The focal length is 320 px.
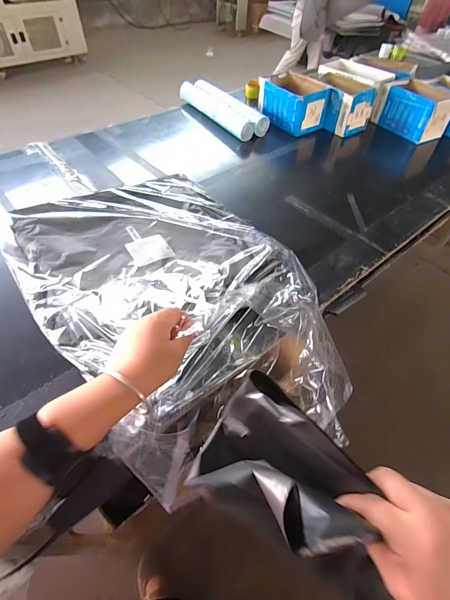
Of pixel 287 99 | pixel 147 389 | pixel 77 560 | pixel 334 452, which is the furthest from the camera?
pixel 287 99

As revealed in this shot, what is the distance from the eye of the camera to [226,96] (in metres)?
1.506

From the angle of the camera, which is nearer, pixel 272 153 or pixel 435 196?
pixel 435 196

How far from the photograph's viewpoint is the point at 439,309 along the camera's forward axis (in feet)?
6.458

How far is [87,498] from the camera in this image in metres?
0.290

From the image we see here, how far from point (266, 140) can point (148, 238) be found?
0.900 m

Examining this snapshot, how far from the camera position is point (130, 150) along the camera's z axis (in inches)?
50.59

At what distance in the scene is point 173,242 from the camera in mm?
873

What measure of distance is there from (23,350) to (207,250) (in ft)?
1.560

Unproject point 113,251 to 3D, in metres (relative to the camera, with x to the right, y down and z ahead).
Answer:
(-0.284, -0.125, 0.828)

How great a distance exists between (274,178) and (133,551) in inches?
56.99

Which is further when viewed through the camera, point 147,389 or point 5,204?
point 5,204

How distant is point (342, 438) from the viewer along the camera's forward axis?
1.964ft

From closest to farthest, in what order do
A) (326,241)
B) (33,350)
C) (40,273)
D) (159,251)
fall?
1. (33,350)
2. (40,273)
3. (159,251)
4. (326,241)

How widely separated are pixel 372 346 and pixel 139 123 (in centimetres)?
166.9

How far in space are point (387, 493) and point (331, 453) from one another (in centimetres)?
4.9

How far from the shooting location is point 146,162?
4.110 ft

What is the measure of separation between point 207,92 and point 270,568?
1996 millimetres

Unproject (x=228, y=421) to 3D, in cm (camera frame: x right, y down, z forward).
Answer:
(0.5, 17.4, 46.2)

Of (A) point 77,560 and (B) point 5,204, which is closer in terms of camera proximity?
(B) point 5,204

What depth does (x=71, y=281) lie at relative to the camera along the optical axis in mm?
735

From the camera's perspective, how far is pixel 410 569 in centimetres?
22.6

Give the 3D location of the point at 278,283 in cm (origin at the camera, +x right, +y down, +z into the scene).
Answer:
(12.9, -3.9, 78.0)
